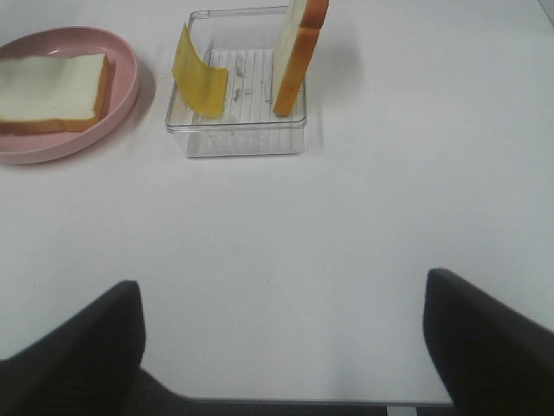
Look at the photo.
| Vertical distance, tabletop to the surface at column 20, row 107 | 2.9 centimetres |
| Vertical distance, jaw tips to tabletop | 22.1 centimetres |
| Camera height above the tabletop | 33.7 centimetres |
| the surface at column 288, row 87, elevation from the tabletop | 4.4 centimetres |
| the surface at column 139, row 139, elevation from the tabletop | 0.0 centimetres |
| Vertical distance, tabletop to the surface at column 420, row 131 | 0.0 centimetres |
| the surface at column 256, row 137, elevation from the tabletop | 2.8 centimetres |
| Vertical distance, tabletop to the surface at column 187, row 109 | 2.1 centimetres |
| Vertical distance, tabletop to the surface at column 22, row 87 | 2.8 centimetres |
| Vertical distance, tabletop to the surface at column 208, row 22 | 3.8 centimetres |
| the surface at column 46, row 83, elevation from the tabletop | 3.0 centimetres |
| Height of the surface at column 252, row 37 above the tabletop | 1.5 centimetres |
